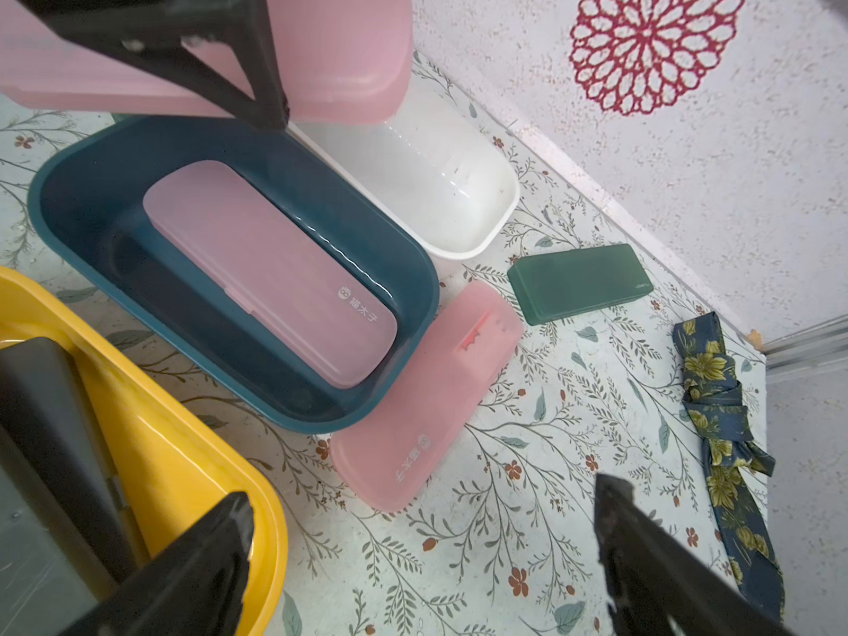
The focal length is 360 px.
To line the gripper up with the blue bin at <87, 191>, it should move 0.228 metres to the left and 0.049 metres up.
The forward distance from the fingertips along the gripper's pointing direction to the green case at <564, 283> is 0.311 metres.
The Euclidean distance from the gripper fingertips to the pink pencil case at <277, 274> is 0.234 metres.
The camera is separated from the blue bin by 0.238 metres.
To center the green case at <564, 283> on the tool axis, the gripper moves 0.155 metres to the right and 0.065 metres down.
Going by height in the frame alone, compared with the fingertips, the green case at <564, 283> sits higher.
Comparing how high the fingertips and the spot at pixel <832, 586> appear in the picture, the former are higher.
